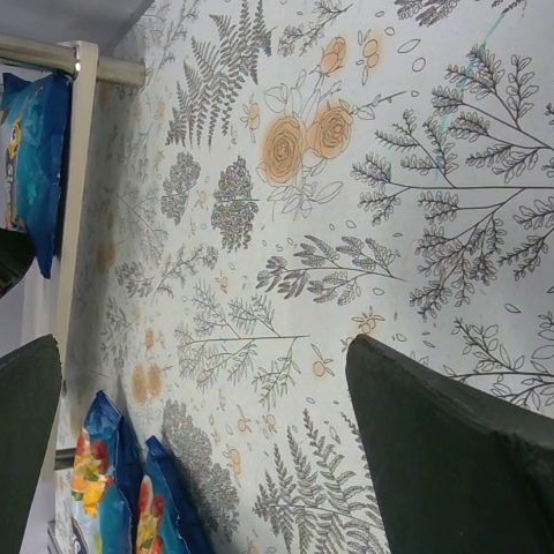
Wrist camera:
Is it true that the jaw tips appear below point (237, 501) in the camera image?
no
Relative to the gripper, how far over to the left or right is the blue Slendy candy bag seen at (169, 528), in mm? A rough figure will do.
left by 25 millimeters
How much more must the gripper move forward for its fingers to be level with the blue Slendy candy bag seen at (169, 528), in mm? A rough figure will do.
11 millimeters
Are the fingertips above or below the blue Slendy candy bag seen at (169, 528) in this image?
above
